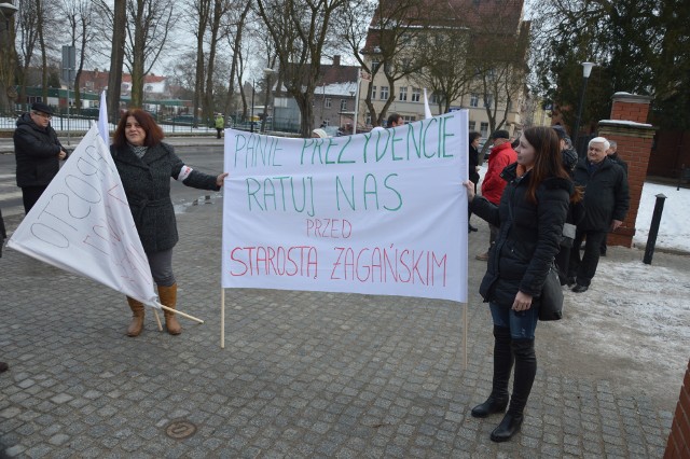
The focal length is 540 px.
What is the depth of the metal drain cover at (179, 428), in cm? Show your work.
Endpoints: (165, 431), (197, 427)
True size ≈ 18.9 cm
Size in pixels = √((197 − 165)² + (431 − 427)²) = 32 px
Depth = focal length × true size / size in pixels = 540 × 18.9 / 32 = 318.9 cm
